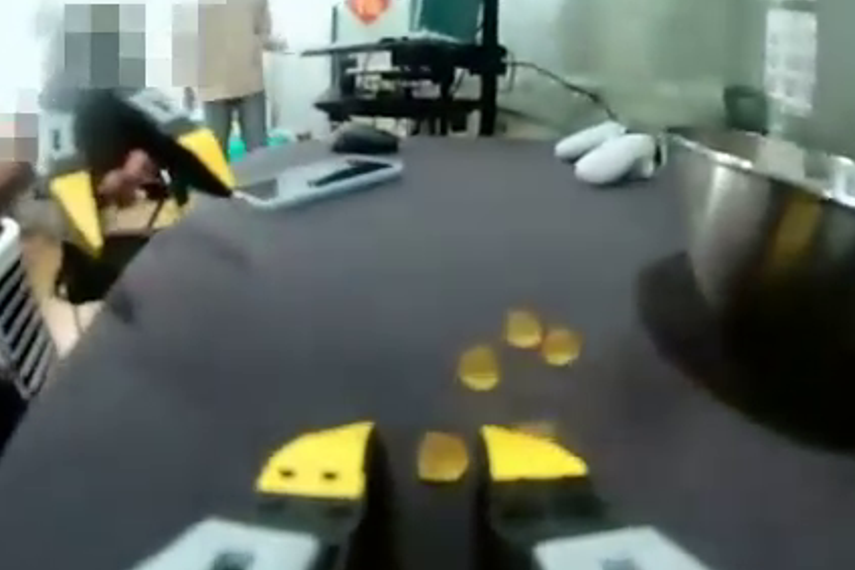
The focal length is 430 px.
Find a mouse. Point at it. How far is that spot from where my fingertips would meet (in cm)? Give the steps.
Where the fingertips would meet: at (462, 407), depth ≈ 12.8 cm
Mouse: at (356, 138), depth ≈ 54.5 cm
Forward = object depth - fingertip depth = 54.5 - 12.8 = 41.7 cm
Right of the fingertips ≈ -10.4 cm
Down from the fingertips ≈ -18.2 cm
Distance = sqrt(forward^2 + right^2 + down^2) = sqrt(41.7^2 + (-10.4)^2 + (-18.2)^2) = 46.7 cm
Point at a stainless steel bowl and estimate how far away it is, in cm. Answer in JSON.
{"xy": [769, 245], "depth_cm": 10.2}
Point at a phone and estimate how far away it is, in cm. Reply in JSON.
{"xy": [330, 178], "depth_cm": 38.8}
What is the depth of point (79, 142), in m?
0.172
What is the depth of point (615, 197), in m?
0.388
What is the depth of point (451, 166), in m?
0.475
